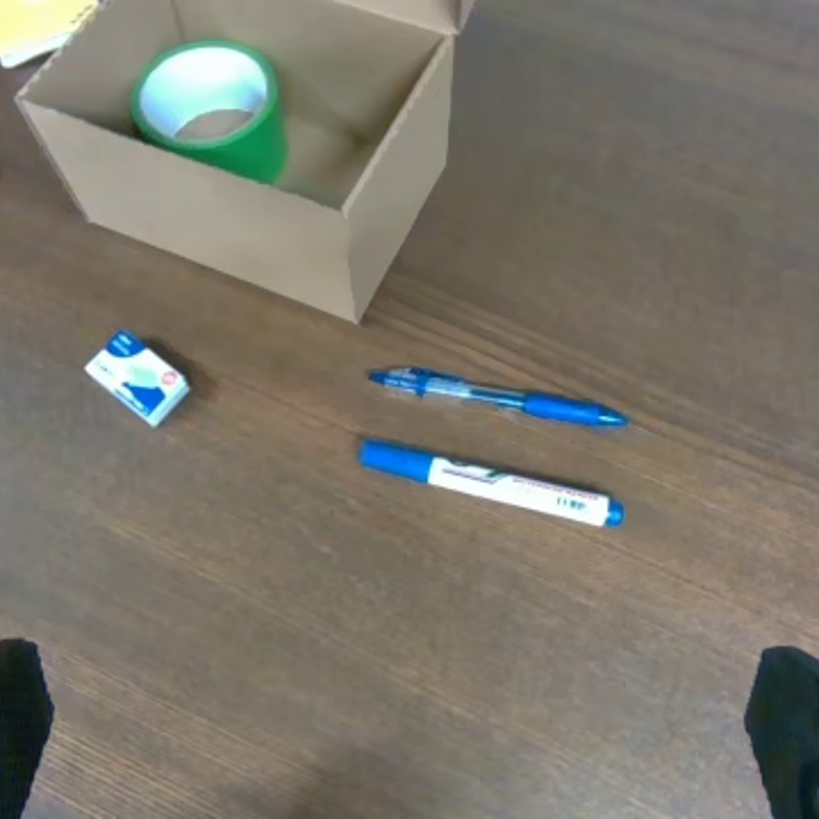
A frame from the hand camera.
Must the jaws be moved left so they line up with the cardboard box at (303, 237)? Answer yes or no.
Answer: yes
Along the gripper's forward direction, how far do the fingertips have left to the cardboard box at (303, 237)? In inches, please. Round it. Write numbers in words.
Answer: twelve inches
